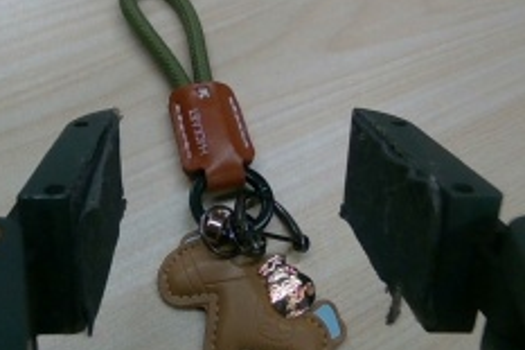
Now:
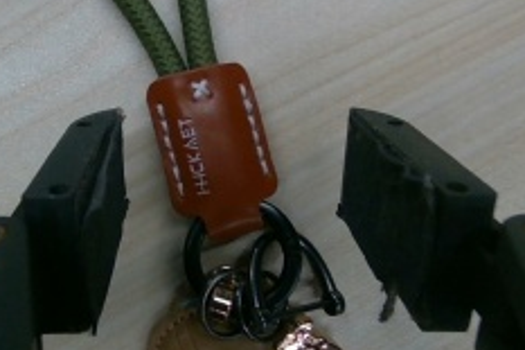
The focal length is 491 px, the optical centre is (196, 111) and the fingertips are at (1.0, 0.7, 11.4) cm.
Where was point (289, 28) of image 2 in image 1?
[260, 78]
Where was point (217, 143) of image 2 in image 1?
[214, 124]
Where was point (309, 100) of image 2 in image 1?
[275, 119]
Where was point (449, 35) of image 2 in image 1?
[364, 87]
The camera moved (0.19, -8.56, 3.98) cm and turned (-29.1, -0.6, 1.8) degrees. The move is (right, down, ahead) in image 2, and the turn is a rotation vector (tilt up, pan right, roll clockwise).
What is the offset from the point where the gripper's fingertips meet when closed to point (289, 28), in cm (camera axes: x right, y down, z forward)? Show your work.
Same point in image 1: (260, 78)
Lens distortion: small
Without the rotation = (260, 78) rotated by (29.1, 0.6, -1.8) degrees = (272, -210)
Parallax in y = -210 - 28 = -238 px
Pixels from centre = -210 - 111 = -321 px
Depth = (focal length × move down - pixels from centre × move ahead) / parallax = (491 × (-8.56) - (-321) × 3.98) / (-238) = (-4202.96 - (-1277.58)) / (-238) = -2925.38 / (-238) = 12.3 cm
Right of the camera = (x - centre x) × depth / focal length = (289 - 196) × 12.3 / 491 = 2.3 cm
Down from the camera = (y - centre y) × depth / focal length = (28 - 111) × 12.3 / 491 = -2.1 cm
From the fingertips = (right, down, depth) - fingertips = (2.3, -2.1, 12.3) - (1.0, 0.7, 11.4) = (1.3, -2.8, 0.9) cm
Is that point where the fingertips would close? no
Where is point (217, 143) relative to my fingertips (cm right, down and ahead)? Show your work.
Same point in image 1: (214, 124)
Lens distortion: small
Without the rotation = (214, 124) rotated by (29.1, 0.6, -1.8) degrees = (218, -146)
Parallax in y = -146 - 143 = -289 px
Pixels from centre = -146 - 111 = -257 px
Depth = (focal length × move down - pixels from centre × move ahead) / parallax = (491 × (-8.56) - (-257) × 3.98) / (-289) = (-4202.96 - (-1022.86)) / (-289) = -3180.1 / (-289) = 11.0 cm
Right of the camera = (x - centre x) × depth / focal length = (217 - 196) × 11.0 / 491 = 0.5 cm
Down from the camera = (y - centre y) × depth / focal length = (143 - 111) × 11.0 / 491 = 0.7 cm
From the fingertips = (right, down, depth) - fingertips = (0.5, 0.7, 11.0) - (1.0, 0.7, 11.4) = (-0.5, 0.0, -0.4) cm
Is that point where the fingertips would close? yes
